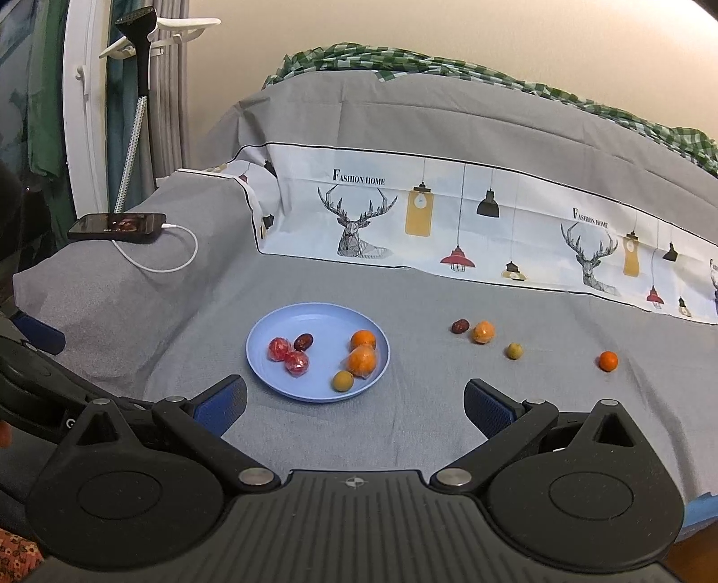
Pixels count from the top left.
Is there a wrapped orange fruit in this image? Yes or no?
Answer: Yes
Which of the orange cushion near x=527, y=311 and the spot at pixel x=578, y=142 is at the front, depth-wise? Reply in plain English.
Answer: The camera can't see the orange cushion from here.
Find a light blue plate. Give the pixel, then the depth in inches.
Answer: x=269, y=372, 17.0 inches
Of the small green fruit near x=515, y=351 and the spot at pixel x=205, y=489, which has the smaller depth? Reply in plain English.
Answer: The spot at pixel x=205, y=489 is closer.
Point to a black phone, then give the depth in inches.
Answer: x=119, y=227, 15.8 inches
